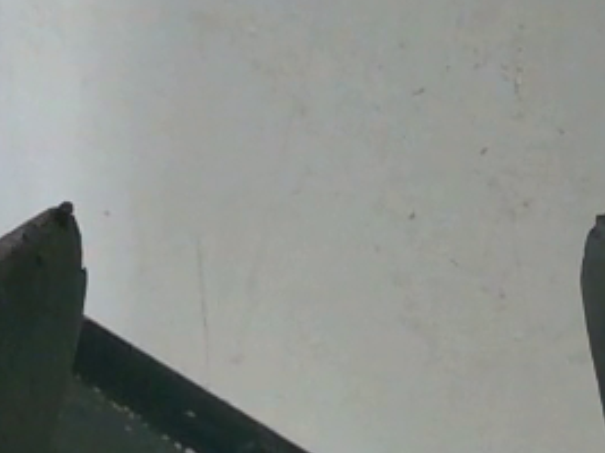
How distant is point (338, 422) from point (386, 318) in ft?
0.184

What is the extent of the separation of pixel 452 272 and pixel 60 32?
9.33 inches

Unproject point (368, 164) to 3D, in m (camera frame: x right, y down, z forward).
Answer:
(0.027, -0.026, 0.401)

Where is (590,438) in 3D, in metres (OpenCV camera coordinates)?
(0.107, 0.078, 0.370)

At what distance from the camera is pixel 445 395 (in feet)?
1.322

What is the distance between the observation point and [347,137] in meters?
0.404

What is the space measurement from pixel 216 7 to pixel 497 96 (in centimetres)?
13.9

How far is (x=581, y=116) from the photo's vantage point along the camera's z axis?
346mm

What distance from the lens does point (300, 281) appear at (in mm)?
433

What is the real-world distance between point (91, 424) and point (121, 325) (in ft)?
0.201

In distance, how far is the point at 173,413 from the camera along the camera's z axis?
0.499 metres

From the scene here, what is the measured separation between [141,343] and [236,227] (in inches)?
3.59

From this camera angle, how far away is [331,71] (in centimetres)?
40.2

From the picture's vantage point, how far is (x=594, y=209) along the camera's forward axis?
1.149ft

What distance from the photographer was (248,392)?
463mm

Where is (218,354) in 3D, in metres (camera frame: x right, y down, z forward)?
(-0.039, 0.059, 0.470)

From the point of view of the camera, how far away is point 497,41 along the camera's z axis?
35.8cm

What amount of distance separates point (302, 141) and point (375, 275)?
0.064m
